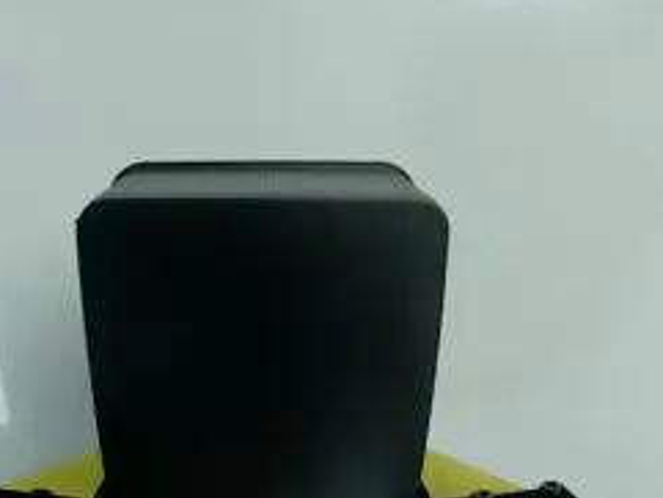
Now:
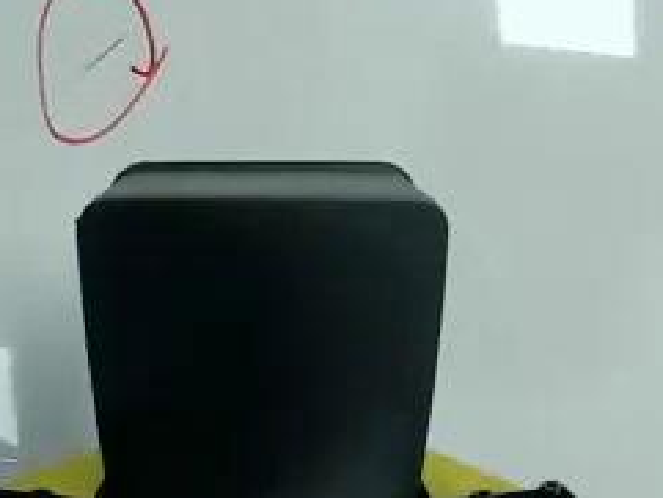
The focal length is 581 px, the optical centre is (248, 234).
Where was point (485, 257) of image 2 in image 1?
[105, 97]
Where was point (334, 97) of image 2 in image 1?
out of view
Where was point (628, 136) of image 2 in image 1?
out of view
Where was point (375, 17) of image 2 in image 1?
out of view
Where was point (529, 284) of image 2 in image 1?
[157, 120]
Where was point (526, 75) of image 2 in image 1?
out of view
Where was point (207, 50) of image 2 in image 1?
out of view
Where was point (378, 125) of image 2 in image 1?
out of view
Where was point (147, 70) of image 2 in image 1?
out of view
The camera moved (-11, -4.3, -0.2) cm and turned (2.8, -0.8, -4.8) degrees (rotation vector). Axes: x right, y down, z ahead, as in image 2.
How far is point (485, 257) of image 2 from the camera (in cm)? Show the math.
Match in image 1: (105, 97)
Lens distortion: too large to triangulate
Depth by eye ≈ 16.9 cm
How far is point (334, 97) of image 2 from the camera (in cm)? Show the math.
Match in image 1: out of view, so can't triangulate
Depth by eye ≈ 17.1 cm
